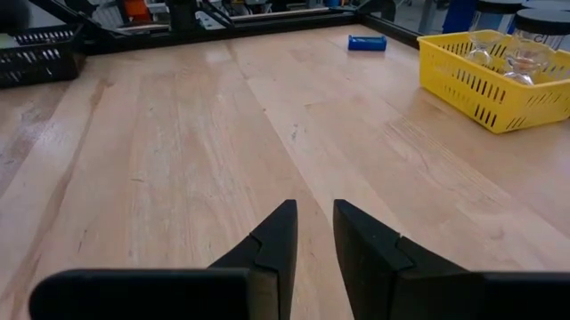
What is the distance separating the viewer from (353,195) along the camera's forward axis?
22.5 cm

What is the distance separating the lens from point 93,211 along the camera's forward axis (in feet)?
0.71

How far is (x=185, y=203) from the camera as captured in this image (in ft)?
0.73

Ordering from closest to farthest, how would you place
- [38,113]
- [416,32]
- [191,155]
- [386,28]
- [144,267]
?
[144,267] < [191,155] < [38,113] < [416,32] < [386,28]

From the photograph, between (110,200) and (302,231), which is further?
(110,200)

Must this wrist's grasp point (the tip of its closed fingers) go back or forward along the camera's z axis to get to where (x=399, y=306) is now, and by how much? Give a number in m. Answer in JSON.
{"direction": "back", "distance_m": 0.053}

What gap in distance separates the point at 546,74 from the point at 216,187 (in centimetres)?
36.2

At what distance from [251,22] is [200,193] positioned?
1.514 ft

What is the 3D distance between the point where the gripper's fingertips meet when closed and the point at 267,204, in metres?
0.11

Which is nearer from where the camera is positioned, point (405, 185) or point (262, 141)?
point (405, 185)

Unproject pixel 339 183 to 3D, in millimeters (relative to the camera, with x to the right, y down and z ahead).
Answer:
(42, 20, 235)

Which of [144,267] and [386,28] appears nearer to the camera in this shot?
[144,267]

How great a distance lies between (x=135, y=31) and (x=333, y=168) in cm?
49.1

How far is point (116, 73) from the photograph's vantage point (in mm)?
433

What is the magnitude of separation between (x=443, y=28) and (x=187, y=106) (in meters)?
2.94

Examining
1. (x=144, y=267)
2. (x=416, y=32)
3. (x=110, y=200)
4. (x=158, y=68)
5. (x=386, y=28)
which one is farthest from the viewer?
(x=386, y=28)

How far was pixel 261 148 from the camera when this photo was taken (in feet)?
0.91

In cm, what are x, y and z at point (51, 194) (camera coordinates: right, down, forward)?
(-19.2, 2.8, 23.2)

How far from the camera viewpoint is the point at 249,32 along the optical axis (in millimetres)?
563

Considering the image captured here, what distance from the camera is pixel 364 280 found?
0.241 feet

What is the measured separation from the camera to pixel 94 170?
25.5 cm

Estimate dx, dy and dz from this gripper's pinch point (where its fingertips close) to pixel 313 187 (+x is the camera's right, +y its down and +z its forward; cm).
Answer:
(1.0, 0.4, 12.4)

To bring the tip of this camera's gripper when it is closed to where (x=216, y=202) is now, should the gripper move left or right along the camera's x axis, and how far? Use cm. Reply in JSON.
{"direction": "left", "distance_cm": 6.5}

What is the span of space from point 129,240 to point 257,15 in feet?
1.85

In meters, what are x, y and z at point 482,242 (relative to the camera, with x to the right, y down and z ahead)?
(0.128, 0.055, 0.188)

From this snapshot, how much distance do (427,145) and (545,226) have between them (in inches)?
4.19

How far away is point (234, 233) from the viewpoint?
0.20 metres
